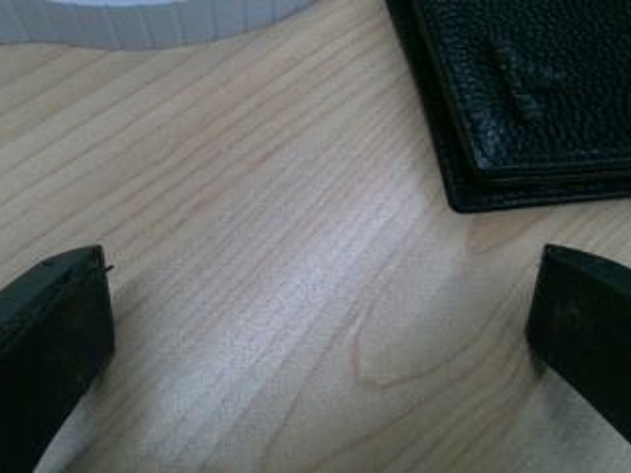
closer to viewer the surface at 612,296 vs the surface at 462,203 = surface at 612,296
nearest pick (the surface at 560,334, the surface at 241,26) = surface at 560,334
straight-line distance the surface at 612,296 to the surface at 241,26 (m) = 0.123
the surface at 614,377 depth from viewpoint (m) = 0.071
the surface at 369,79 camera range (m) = 0.133
